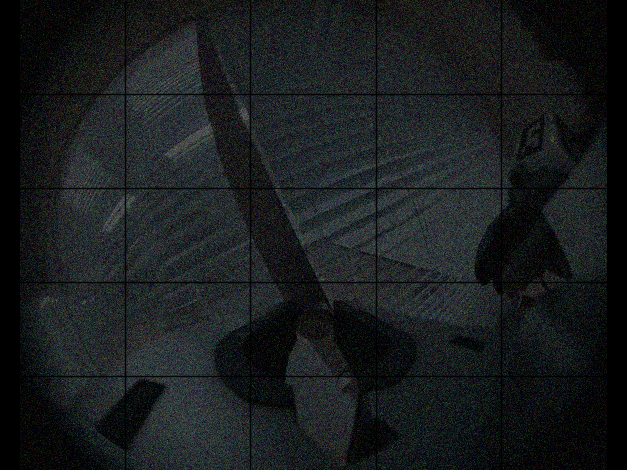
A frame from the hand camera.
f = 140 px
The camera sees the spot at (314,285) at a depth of 4.2 inches.
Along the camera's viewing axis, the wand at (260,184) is 4.0 inches out.
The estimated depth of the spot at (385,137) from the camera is 6.4 inches.
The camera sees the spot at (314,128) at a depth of 5.8 inches.
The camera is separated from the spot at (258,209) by 4.0 inches.
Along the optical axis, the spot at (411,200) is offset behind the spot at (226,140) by 3.0 inches.
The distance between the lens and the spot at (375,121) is 6.3 inches.
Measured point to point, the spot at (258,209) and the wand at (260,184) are 0.8 inches apart.
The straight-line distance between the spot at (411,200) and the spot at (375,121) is 5.0 inches.
